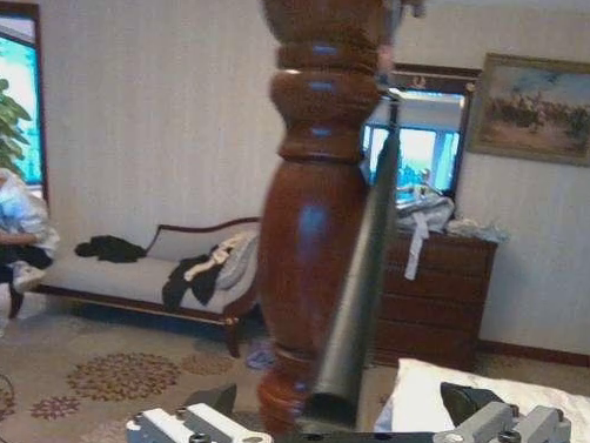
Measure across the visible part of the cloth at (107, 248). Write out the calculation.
Actual size ≈ 48.0 cm
Opposite edges: (80, 244), (145, 254)
Size in the image = √((145 − 80)² + (254 − 244)²) = 66 px
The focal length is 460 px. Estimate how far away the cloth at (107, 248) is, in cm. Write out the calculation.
Depth = focal length × actual size ÷ size in the image = 460 × 48.0 ÷ 66 = 334.5 cm
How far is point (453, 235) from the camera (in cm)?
283.3
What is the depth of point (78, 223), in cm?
366.3
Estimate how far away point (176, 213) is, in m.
3.53
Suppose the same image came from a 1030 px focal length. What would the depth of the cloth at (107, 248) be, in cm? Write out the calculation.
Depth = focal length × actual size ÷ size in the image = 1030 × 48.0 ÷ 66 = 749.1 cm
